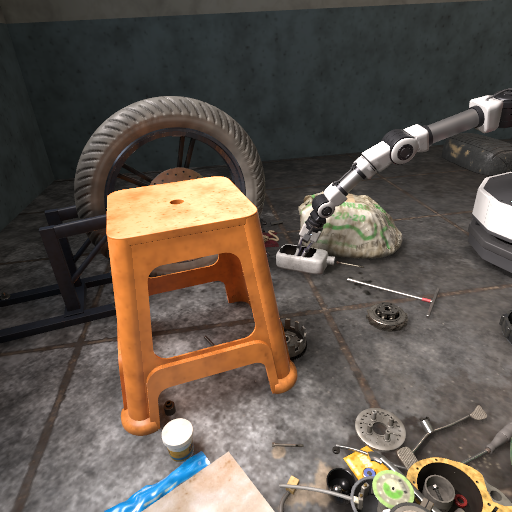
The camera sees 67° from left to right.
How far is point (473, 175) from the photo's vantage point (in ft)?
7.652

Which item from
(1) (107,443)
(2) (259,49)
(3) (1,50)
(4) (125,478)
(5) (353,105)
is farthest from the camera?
(5) (353,105)

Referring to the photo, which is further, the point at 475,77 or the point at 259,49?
the point at 475,77

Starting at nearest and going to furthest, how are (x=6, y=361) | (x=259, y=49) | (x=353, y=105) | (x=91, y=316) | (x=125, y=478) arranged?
(x=125, y=478) < (x=6, y=361) < (x=91, y=316) < (x=259, y=49) < (x=353, y=105)

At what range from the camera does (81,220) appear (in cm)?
114.7

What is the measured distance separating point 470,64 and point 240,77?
1.679 m

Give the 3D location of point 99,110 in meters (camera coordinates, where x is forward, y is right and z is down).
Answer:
(2.557, -1.044, -0.971)

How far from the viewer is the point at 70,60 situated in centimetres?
240.1

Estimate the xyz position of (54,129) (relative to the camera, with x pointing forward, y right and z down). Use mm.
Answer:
(2570, -1351, -848)

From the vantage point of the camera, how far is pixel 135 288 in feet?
2.481

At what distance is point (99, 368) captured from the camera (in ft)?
3.460

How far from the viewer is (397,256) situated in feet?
4.962

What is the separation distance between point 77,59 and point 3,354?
2.023 metres

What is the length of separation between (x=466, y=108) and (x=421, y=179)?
3.567ft

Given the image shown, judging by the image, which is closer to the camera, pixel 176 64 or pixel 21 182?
pixel 21 182

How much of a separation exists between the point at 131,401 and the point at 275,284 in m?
0.671

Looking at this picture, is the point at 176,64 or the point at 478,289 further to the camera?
the point at 176,64

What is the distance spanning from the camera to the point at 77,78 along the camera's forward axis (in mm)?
2452

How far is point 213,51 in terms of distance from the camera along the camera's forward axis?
98.23 inches

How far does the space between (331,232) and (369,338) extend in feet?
1.657

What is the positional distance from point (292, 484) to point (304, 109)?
8.274ft

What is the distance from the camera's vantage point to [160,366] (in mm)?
830

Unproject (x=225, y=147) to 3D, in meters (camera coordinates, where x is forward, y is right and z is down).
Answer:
(1.243, -0.099, -0.352)
